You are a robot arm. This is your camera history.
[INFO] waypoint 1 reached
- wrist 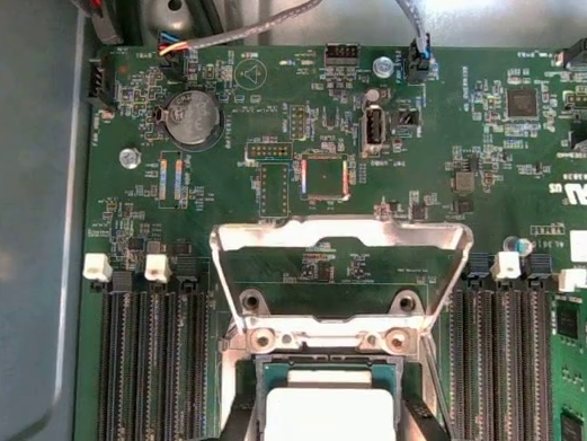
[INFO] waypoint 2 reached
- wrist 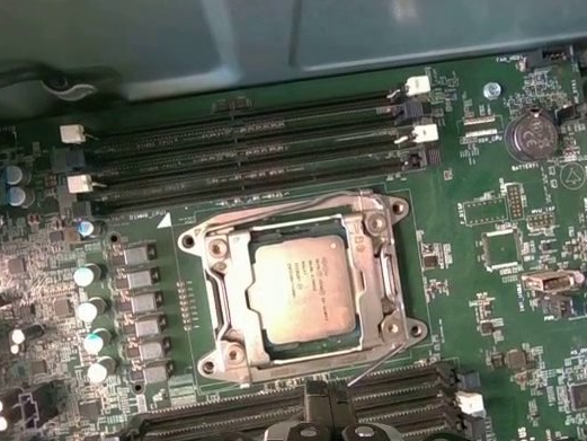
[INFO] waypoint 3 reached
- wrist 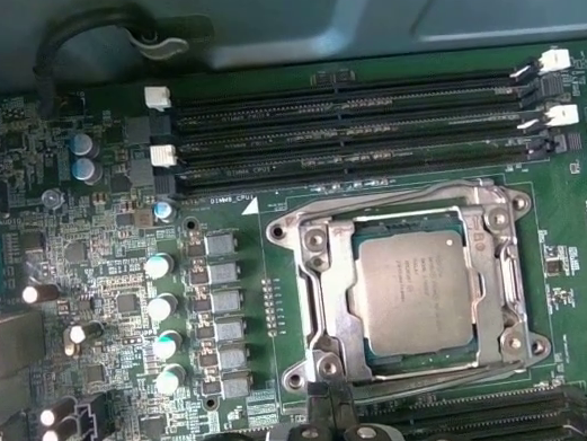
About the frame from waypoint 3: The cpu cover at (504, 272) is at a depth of 16.4 centimeters.
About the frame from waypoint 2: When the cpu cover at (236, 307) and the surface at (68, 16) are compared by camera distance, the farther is the cpu cover at (236, 307).
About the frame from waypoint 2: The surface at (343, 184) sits 19.8 centimeters from the camera.
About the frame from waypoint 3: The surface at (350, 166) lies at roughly 16.9 centimeters from the camera.
